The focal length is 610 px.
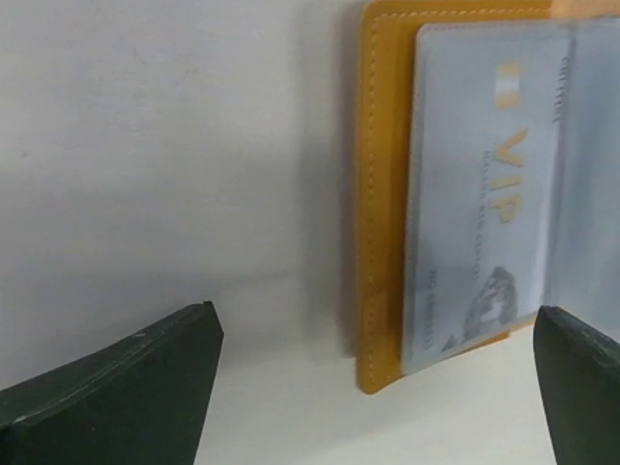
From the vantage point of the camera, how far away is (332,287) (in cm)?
16.8

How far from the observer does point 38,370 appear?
0.147m

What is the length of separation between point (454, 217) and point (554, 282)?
5.0cm

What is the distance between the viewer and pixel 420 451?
0.208m

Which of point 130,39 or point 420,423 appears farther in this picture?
point 420,423

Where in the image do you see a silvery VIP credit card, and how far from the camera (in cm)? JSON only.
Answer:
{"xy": [487, 228], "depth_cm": 16.8}

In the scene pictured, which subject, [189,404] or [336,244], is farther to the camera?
[336,244]

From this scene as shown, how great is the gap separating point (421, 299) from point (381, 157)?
0.043 m

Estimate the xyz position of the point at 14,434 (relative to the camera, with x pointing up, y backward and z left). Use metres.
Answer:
(-0.024, -0.077, 0.035)

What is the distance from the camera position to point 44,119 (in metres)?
0.128

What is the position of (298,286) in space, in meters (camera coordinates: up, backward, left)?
(-0.014, -0.164, 0.002)

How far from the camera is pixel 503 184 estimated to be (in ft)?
0.540

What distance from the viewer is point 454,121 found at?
15.0cm

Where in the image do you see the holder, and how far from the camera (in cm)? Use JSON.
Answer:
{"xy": [382, 186], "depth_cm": 15.1}

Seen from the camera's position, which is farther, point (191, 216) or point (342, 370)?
point (342, 370)

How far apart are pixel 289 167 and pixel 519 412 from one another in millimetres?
139

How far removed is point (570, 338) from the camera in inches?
4.43

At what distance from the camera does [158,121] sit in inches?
5.35
